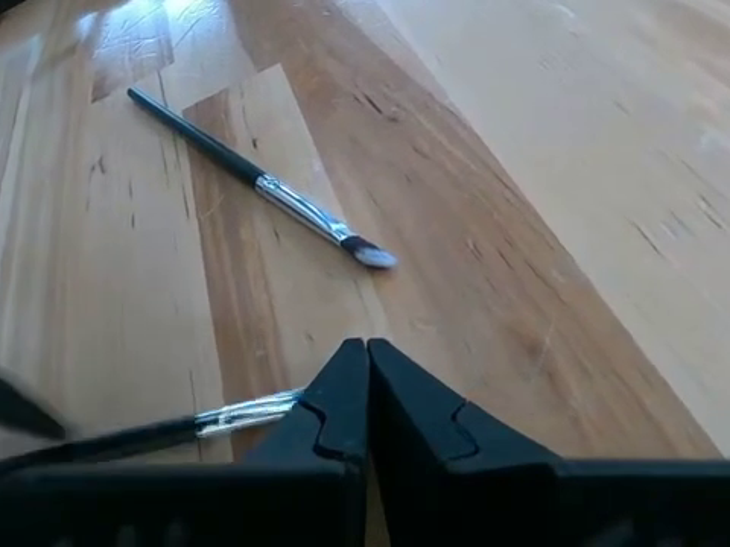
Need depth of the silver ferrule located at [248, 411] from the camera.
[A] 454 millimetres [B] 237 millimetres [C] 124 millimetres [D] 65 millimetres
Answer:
[C]
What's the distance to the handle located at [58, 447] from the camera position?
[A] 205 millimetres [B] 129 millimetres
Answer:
[B]
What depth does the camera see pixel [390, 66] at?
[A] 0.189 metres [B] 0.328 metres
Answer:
[A]
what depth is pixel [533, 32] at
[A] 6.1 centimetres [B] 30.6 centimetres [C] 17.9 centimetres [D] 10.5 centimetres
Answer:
[C]
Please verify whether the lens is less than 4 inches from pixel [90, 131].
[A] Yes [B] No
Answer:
[B]
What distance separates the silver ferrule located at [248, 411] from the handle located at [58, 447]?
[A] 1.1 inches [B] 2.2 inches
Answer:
[B]
